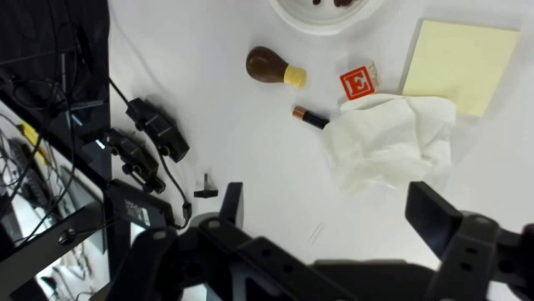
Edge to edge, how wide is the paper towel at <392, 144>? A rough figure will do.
Around 14 cm, I'd say.
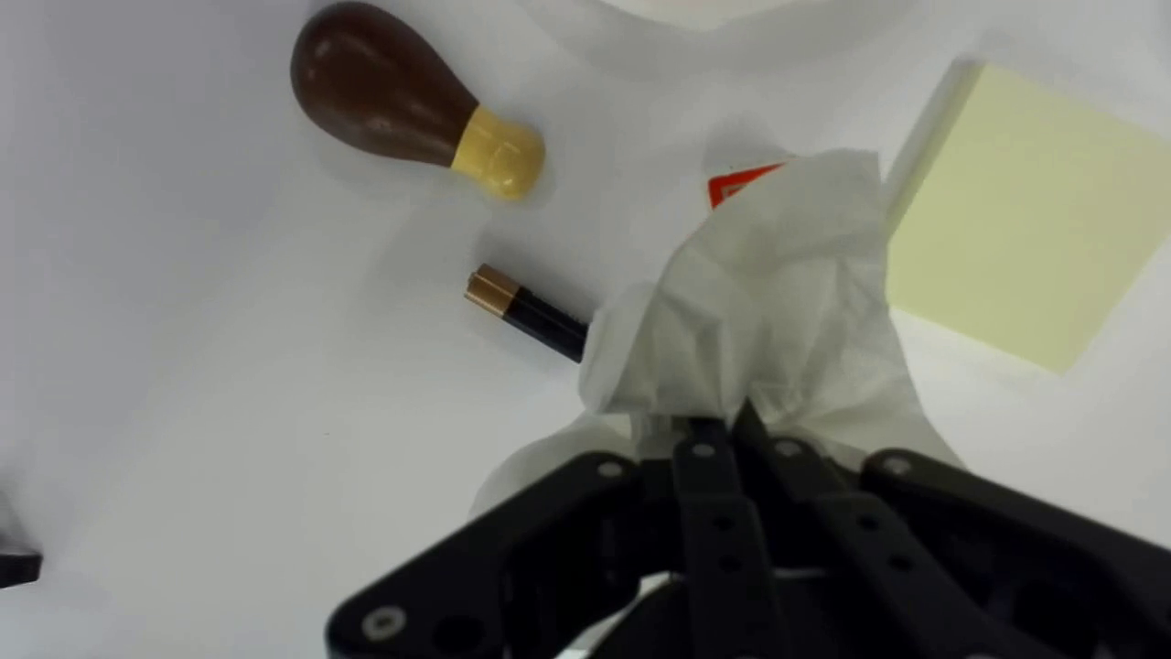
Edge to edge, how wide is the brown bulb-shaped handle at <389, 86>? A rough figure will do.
Around 4 cm, I'd say.
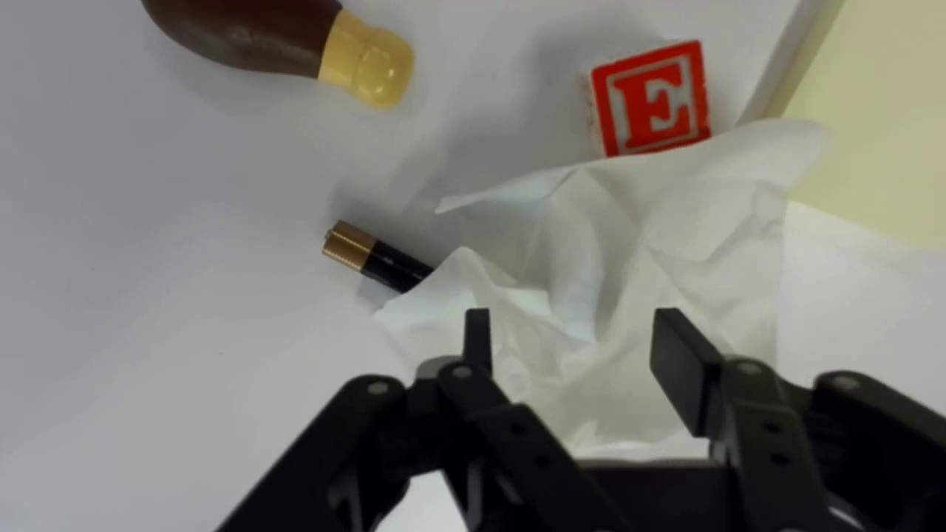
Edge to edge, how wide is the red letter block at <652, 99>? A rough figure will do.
Around 3 cm, I'd say.
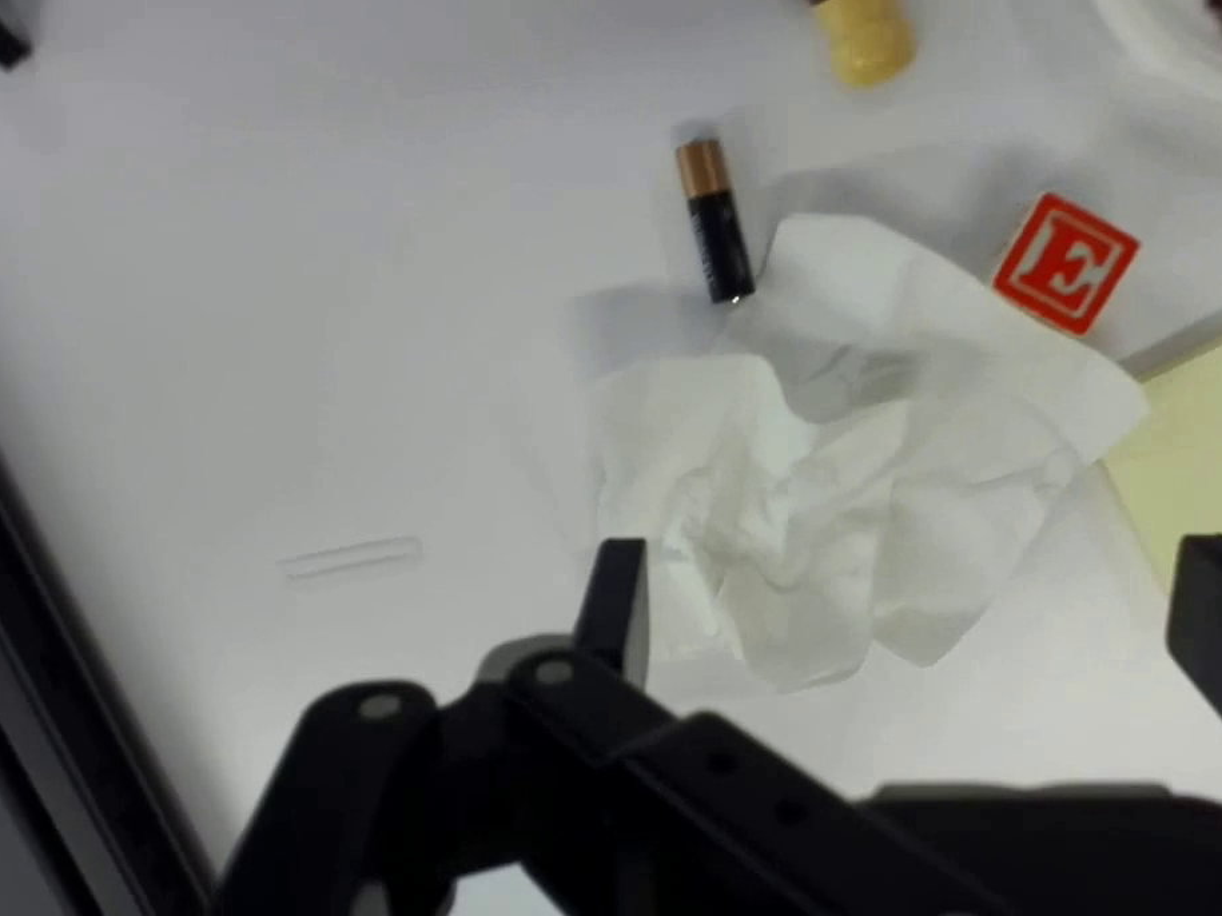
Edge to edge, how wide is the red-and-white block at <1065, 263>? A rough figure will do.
Around 3 cm, I'd say.
